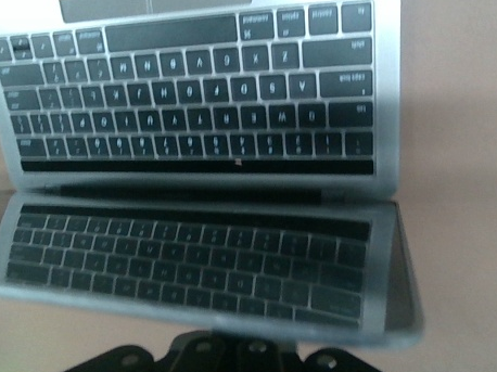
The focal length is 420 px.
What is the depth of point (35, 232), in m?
0.265
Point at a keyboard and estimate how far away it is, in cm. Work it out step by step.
Position in the image: (258, 91)
Opposite edges: (181, 20), (181, 170)
Apparent size = 170 - 20 = 150 px
Physical size ≈ 10.1 cm
Depth = focal length × physical size / apparent size = 420 × 10.1 / 150 = 28.3 cm
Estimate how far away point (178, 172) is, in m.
0.299
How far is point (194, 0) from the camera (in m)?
0.258
